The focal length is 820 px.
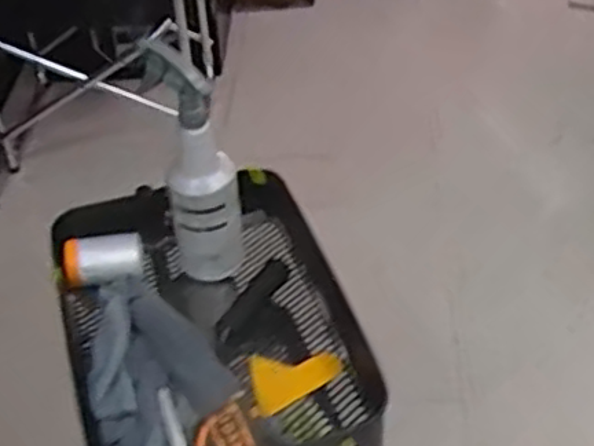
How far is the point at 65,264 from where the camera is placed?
3.432 ft

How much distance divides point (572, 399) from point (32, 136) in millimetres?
1810

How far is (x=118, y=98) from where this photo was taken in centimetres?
240.6

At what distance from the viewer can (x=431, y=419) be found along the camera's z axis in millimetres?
1897

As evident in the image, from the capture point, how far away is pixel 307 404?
0.939m

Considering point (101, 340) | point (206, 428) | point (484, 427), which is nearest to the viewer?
point (206, 428)

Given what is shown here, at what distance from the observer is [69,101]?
93.03 inches

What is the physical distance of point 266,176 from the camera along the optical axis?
113.6 cm

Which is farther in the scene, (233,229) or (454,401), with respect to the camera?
(454,401)

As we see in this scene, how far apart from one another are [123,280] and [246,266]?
0.203 m

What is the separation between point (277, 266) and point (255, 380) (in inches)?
7.21

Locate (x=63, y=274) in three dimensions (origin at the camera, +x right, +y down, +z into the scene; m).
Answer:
(-0.301, 0.067, 1.056)

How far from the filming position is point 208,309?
112.9 centimetres

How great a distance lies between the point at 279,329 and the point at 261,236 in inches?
5.34

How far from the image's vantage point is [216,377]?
915mm

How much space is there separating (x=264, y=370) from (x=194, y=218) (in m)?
0.204

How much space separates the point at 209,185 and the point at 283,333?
0.933 ft

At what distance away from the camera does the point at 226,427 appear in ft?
2.804

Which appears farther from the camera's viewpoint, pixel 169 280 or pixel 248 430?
pixel 169 280

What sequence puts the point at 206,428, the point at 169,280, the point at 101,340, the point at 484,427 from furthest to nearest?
the point at 484,427 → the point at 169,280 → the point at 101,340 → the point at 206,428

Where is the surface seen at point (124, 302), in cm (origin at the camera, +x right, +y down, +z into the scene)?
(-20.5, 9.4, 97.2)

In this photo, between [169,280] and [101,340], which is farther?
[169,280]

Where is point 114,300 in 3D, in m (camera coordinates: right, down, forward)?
(-0.214, 0.091, 0.960)
